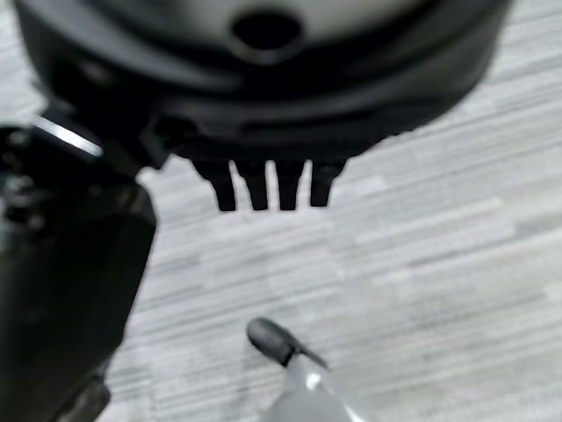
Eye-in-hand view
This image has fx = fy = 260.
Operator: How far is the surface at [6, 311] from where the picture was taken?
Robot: 0.070 metres
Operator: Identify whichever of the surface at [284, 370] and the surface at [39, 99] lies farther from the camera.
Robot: the surface at [39, 99]
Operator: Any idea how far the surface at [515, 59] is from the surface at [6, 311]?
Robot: 0.959 metres
